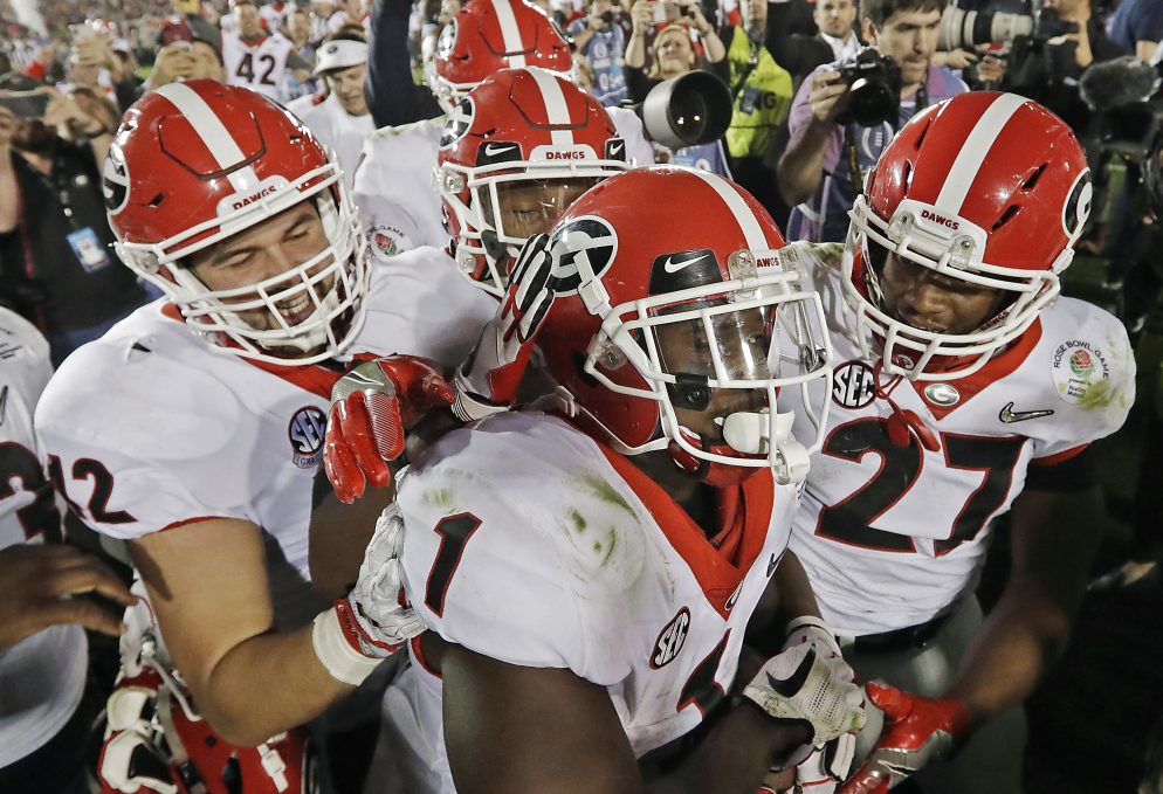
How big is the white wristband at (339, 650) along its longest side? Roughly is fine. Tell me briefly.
Roughly 3 in.
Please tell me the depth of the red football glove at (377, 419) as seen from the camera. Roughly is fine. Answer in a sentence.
It's 45 in away.
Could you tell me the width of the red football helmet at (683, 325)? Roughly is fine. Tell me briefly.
Best guess: 9 in.
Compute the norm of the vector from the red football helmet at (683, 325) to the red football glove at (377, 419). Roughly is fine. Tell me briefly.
Around 12 in.
